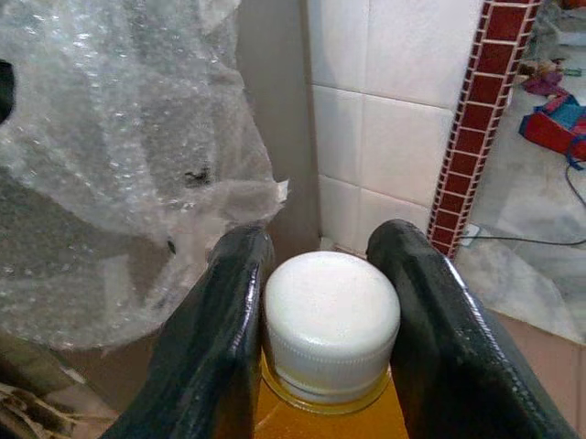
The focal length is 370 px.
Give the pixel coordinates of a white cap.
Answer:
(331,320)

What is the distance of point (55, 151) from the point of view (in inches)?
9.96

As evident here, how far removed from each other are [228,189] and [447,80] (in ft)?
1.461

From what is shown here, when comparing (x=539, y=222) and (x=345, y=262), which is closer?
(x=345, y=262)

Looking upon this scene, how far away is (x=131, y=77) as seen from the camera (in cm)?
28.6

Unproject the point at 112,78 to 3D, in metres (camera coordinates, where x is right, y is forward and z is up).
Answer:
(-0.132, 0.274, 0.100)

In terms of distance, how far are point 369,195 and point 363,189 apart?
1.9cm

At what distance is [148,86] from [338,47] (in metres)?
0.497

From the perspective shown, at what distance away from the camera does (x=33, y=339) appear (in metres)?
0.324

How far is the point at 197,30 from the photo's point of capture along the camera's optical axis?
35.7 centimetres

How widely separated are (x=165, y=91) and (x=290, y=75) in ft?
1.238

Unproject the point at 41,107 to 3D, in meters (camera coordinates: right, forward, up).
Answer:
(-0.162, 0.242, 0.069)

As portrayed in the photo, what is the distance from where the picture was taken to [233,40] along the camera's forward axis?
1.364ft

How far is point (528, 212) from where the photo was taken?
1.114 meters

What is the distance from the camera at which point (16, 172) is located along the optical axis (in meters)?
0.248

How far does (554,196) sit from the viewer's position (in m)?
1.157

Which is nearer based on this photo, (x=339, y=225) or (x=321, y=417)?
(x=321, y=417)

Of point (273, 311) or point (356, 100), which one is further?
point (356, 100)
